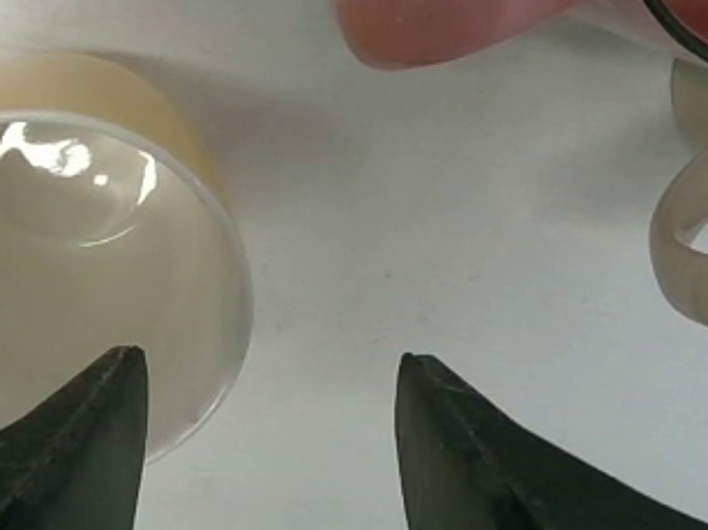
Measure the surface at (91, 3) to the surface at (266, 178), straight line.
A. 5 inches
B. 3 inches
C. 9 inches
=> B
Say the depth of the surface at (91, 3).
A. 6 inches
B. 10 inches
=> B
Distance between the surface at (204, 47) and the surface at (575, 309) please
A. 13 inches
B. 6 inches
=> B
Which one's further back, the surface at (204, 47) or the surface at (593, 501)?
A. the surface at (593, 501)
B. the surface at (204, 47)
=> B
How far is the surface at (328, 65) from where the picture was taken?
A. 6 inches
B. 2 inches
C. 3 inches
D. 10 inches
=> D
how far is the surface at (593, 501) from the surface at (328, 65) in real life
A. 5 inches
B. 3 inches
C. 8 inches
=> C
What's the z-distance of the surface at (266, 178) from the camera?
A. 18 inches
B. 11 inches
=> B
